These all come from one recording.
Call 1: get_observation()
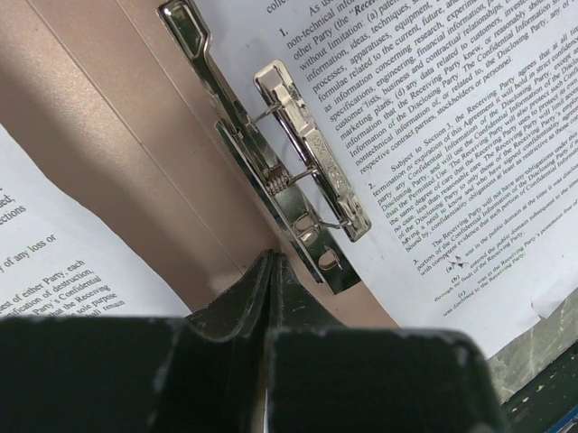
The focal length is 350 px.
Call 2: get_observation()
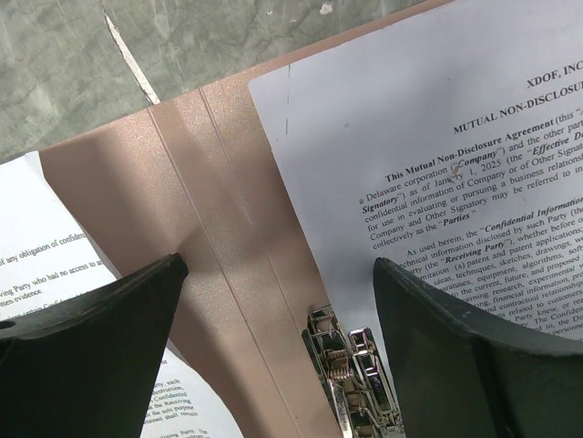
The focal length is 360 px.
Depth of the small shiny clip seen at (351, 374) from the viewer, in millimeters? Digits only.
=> 167
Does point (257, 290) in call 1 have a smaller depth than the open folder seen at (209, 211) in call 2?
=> yes
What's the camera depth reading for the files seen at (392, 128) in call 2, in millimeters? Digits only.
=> 133
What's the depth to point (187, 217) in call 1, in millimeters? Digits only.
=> 136
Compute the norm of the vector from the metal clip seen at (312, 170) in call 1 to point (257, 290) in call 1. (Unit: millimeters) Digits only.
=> 54
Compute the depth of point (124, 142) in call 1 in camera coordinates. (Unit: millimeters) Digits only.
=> 119
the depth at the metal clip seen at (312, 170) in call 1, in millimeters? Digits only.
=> 133
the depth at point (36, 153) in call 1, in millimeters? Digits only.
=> 113
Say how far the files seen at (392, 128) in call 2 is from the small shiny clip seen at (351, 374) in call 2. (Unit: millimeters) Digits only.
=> 112
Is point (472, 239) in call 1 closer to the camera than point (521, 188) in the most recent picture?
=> no
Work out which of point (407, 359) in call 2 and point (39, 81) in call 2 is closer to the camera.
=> point (407, 359) in call 2
